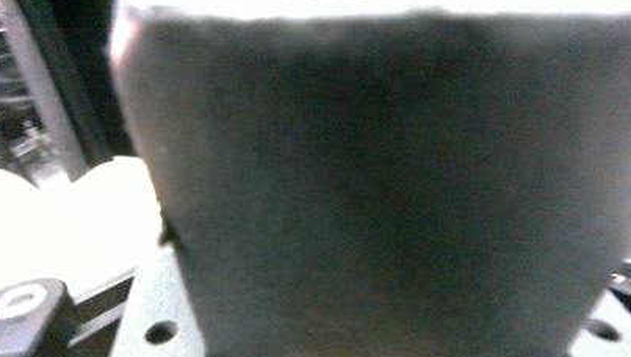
Measured from the camera, the surface at 100,122 sits behind the surface at 5,25 by twenty-six centimetres.
The picture puts the surface at 71,32 at a depth of one hundred sixteen centimetres.
The camera sees the surface at 28,99 at a depth of one hundred forty-eight centimetres.
